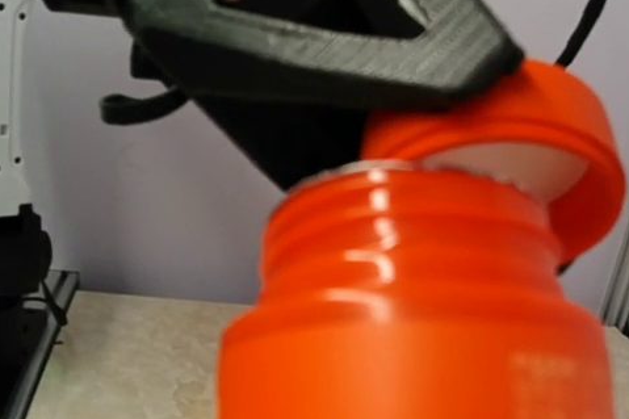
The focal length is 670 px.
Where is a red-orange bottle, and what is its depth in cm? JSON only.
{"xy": [414, 384], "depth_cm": 6.1}
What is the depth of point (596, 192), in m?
0.12
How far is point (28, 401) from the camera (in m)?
0.50
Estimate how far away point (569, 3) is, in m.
0.81
